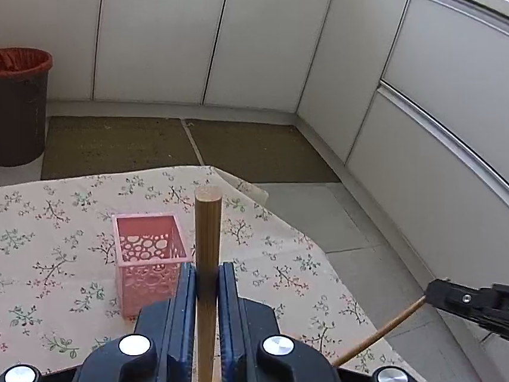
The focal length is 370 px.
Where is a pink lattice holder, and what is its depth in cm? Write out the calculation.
Location: (141, 267)
Opposite edges: (117, 267), (183, 262)
Size in the image = sqrt((183 - 117)^2 + (267 - 262)^2) = 66 px
True size ≈ 6.7 cm
Depth = focal length * true size / size in the image = 370 * 6.7 / 66 = 37.6 cm
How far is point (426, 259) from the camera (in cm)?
84.8
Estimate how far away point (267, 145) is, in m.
1.356
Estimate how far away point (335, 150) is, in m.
1.240
